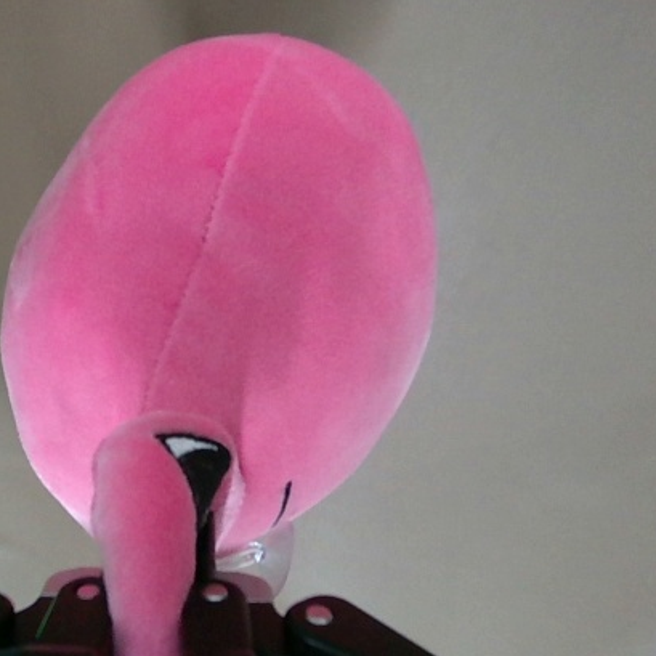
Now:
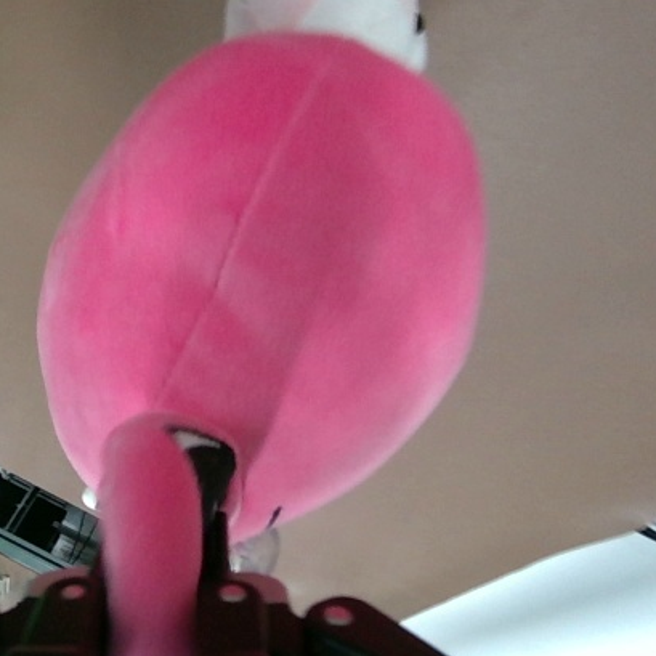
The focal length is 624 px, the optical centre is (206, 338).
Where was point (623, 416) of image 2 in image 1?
[593, 557]
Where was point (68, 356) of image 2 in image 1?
moved
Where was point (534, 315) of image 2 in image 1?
[476, 482]
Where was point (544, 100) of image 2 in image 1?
hidden
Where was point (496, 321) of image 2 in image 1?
[446, 492]
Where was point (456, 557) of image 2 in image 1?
out of view
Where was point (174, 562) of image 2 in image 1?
moved
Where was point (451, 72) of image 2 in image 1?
hidden
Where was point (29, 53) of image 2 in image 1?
hidden
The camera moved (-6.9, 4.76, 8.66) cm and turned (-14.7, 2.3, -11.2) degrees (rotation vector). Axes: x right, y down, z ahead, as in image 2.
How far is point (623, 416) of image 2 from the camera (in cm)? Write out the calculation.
Match in image 1: (593, 557)
Lens distortion: small
Without the rotation = (593, 557) rotated by (14.7, -2.3, 11.2) degrees = (505, 448)
Shift in x = 505 - 623 = -118 px
Pixels from centre = 505 - 206 = 299 px
Depth = (focal length * move right - pixels from centre * move ahead) / shift = (624 * (-6.9) - 299 * 8.66) / (-118) = (-4305.6 - 2589.34) / (-118) = -6894.94 / (-118) = 58.4 cm
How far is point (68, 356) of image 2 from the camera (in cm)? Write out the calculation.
Match in image 1: it moved, so can't triangulate
Depth by eye ~ 16.9 cm
